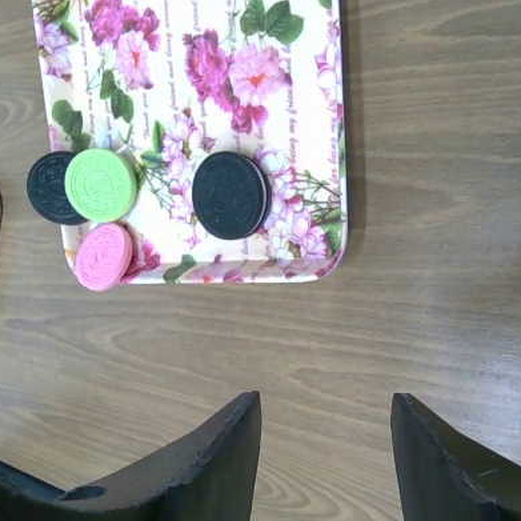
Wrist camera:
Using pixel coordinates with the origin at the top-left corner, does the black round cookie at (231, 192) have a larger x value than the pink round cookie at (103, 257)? yes
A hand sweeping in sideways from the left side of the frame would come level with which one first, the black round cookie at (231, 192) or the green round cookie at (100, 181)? the green round cookie
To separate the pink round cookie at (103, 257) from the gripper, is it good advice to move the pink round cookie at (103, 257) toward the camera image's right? no
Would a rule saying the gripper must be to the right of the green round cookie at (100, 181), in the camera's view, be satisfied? yes
